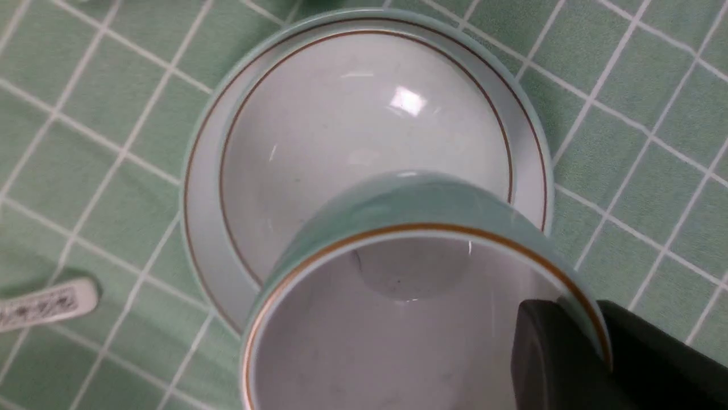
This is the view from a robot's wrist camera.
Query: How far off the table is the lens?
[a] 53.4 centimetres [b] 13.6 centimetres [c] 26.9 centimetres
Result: [c] 26.9 centimetres
